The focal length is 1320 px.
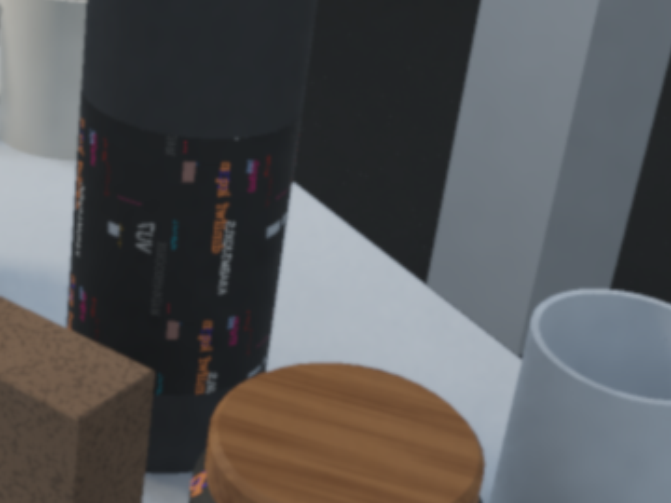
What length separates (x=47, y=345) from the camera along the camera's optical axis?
0.47 m

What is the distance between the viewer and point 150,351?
1.751ft

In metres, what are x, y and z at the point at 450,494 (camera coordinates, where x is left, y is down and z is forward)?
(-0.030, 0.063, 0.343)

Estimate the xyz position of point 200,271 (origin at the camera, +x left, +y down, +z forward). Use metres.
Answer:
(0.053, 0.007, 0.518)

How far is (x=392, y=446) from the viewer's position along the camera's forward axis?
1.175ft

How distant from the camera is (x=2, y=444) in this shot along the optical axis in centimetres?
45.9

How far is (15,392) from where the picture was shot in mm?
446

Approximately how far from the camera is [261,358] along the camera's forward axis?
56.8 centimetres

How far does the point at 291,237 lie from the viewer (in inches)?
30.14

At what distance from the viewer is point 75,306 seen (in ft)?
1.80

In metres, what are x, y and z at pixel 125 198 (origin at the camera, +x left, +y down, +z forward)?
(0.080, -0.020, 0.506)

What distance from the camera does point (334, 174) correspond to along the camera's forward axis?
100.69 inches
